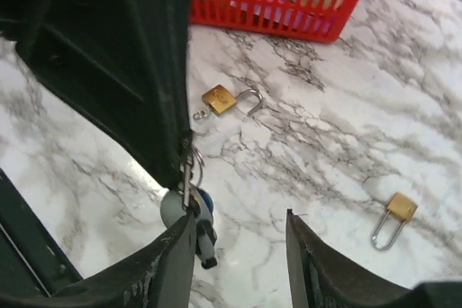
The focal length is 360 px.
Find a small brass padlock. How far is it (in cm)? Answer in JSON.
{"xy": [401, 206], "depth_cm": 41.4}
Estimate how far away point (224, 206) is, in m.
0.409
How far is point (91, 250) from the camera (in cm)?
37.6
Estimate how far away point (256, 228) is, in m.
0.401
